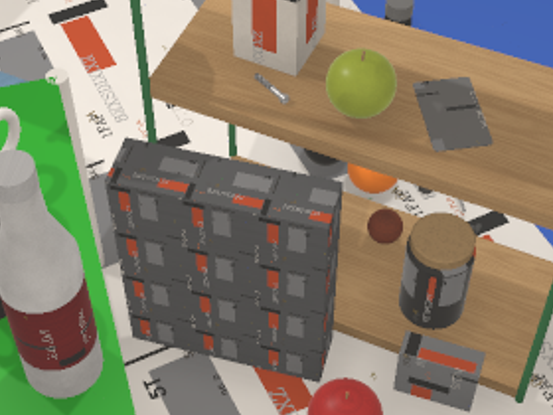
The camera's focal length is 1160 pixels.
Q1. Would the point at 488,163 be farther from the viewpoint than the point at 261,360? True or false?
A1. false

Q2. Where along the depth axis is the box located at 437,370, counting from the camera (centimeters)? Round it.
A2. 116 centimetres from the camera.

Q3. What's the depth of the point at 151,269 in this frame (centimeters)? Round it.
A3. The point at 151,269 sits about 114 centimetres away.

